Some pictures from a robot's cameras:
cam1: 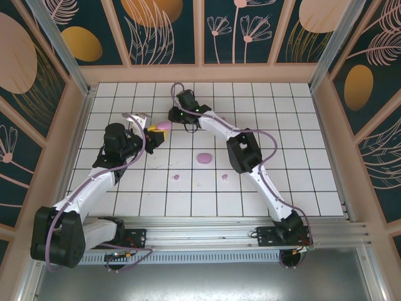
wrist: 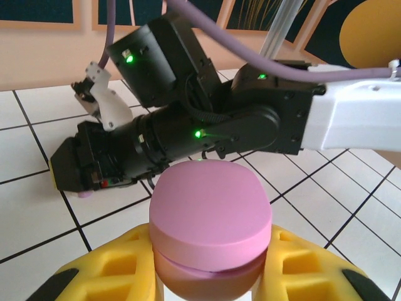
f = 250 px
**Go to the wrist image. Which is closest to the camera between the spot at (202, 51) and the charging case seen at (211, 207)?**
Closer: the charging case seen at (211, 207)

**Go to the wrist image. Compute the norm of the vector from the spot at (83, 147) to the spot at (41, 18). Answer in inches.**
~11.7 inches

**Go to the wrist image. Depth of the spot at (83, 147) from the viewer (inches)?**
About 9.3 inches from the camera.

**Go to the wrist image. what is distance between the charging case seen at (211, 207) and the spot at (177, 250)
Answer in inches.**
The distance is about 0.6 inches.

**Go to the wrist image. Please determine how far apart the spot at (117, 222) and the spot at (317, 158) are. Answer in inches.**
Straight line: 17.2 inches.

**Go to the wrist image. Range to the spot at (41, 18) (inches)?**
The depth is 15.4 inches.

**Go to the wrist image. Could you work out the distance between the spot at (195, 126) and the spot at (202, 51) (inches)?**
approx 2.6 inches

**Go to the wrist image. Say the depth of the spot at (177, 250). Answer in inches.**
Around 2.6 inches.

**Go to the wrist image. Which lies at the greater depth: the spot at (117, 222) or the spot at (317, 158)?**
Farther: the spot at (317, 158)

